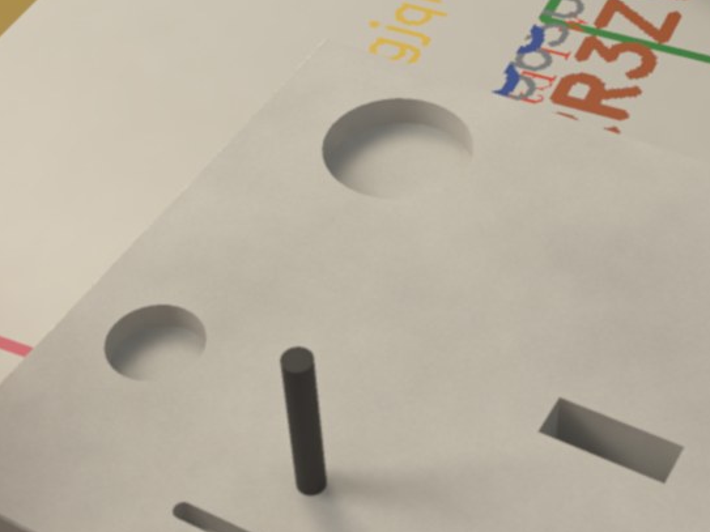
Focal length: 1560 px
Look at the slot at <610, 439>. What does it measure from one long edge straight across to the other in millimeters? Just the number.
11
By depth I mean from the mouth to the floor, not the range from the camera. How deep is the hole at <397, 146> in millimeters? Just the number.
8
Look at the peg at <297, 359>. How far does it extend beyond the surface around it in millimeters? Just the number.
39
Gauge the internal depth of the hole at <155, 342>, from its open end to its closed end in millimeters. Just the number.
7
